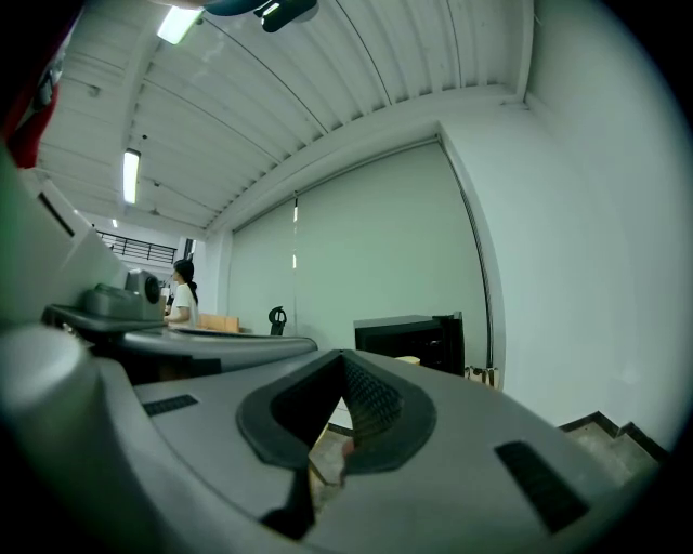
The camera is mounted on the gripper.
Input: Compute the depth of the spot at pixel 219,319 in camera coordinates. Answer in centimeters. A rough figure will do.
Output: 214 centimeters from the camera.
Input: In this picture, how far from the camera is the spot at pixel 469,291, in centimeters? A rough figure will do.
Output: I'd estimate 99 centimeters.
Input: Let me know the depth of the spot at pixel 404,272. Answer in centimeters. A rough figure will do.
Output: It's about 123 centimeters away.
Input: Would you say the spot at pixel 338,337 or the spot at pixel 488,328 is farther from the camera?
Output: The farther one is the spot at pixel 338,337.
